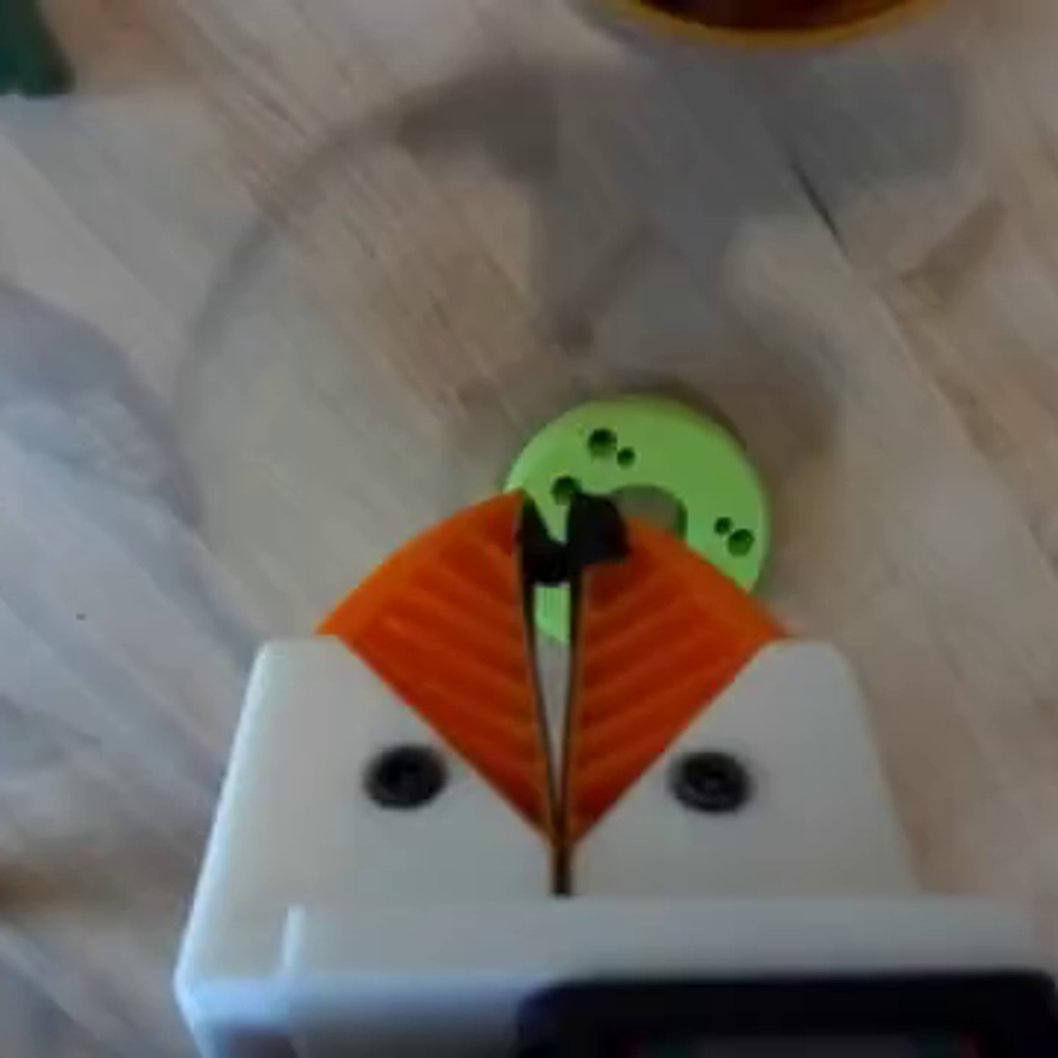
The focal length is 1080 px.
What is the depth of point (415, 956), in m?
0.10
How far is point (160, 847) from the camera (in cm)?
40.4
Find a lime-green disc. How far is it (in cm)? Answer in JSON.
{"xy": [677, 486], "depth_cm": 35.0}
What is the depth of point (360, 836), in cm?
11.5
